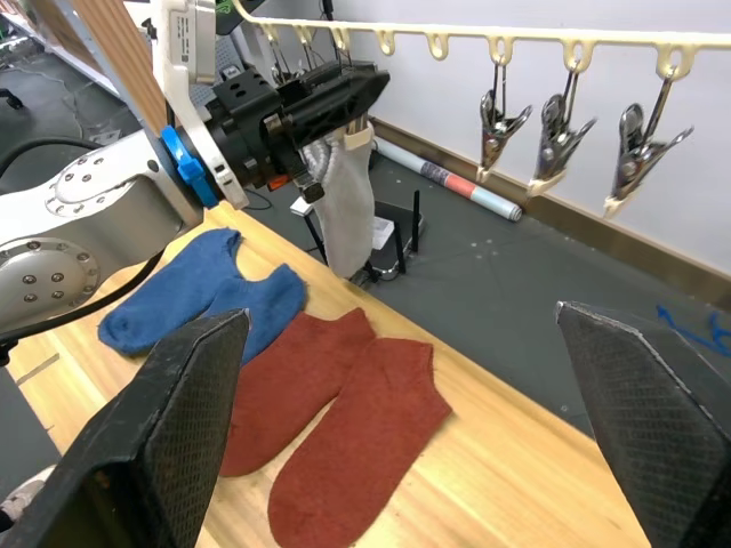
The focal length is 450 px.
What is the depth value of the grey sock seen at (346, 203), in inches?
Around 14.4 in

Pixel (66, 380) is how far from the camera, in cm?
Around 43.2 cm

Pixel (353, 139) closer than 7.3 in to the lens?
No

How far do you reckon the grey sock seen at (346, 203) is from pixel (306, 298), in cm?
Around 12.3 cm

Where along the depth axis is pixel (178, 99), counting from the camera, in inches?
Around 8.4 in

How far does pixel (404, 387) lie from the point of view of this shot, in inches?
Around 15.1 in

